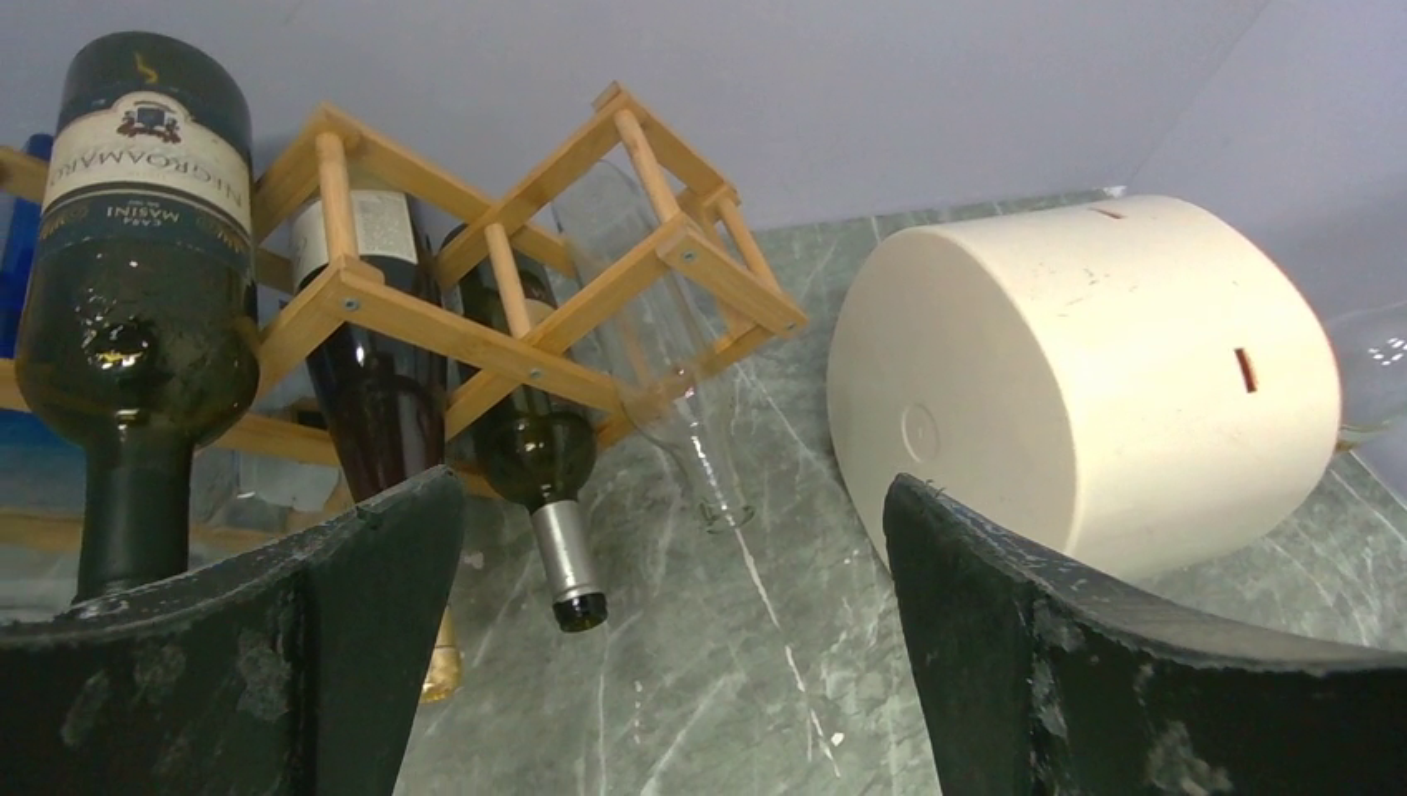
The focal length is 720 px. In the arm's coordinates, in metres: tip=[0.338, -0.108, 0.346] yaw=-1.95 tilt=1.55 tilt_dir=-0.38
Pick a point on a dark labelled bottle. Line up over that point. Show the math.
Dark labelled bottle: pixel (138, 335)
Spot straight below the gripper: (602, 786)
Error right in the image: about -0.186 m
Error up in the image: about 0.095 m
Image right, in the arm's axes = (cos(yaw), sin(yaw)) = (cos(-1.95), sin(-1.95)) = (-0.370, -0.929)
Image up, in the arm's axes = (-sin(yaw), cos(yaw)) = (0.929, -0.370)
Move = error right * image right + error up * image up = -0.186 * (-0.370, -0.929) + 0.095 * (0.929, -0.370) = (0.157, 0.138) m
Goal = tip + move = (0.338, -0.108) + (0.157, 0.138) = (0.495, 0.030) m
Length of the move = sqrt(0.157^2 + 0.138^2) = 0.209 m
Lined up before moving (within 0.02 m)? 0.209 >= 0.02, so no
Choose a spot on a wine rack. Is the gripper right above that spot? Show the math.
Wine rack: pixel (349, 297)
Spot straight below the gripper: (602, 786)
Error right in the image: about -0.130 m
Error up in the image: about 0.139 m
Image right, in the arm's axes = (cos(yaw), sin(yaw)) = (cos(-1.95), sin(-1.95)) = (-0.370, -0.929)
Image up, in the arm's axes = (-sin(yaw), cos(yaw)) = (0.929, -0.370)
Move = error right * image right + error up * image up = -0.130 * (-0.370, -0.929) + 0.139 * (0.929, -0.370) = (0.177, 0.069) m
Goal = tip + move = (0.338, -0.108) + (0.177, 0.069) = (0.515, -0.039) m
Length of the move = sqrt(0.177^2 + 0.069^2) = 0.190 m
Lined up (within 0.02 m)? 0.190 >= 0.02, so no
